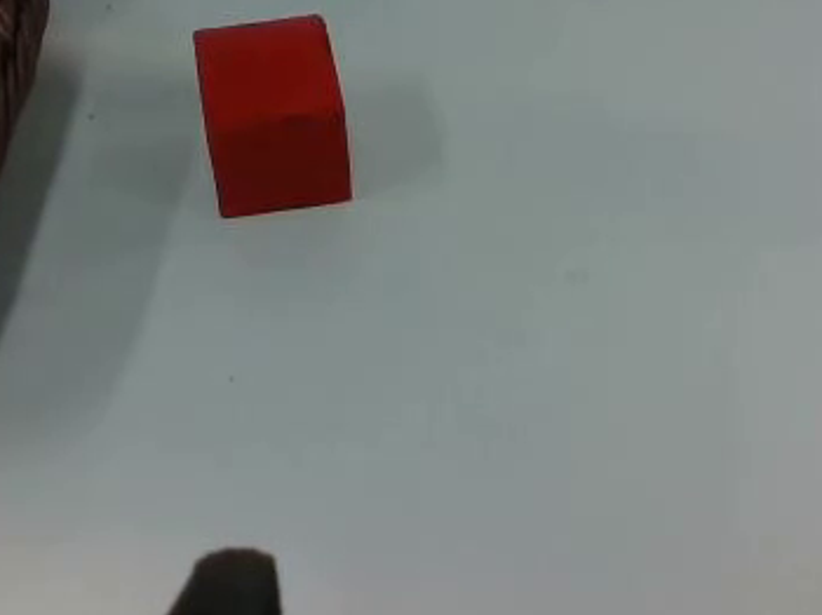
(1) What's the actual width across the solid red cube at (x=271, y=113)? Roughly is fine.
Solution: 5 cm
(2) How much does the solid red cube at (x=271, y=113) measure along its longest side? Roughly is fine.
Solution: 7 cm
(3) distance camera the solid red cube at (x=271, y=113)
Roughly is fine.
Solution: 48 cm
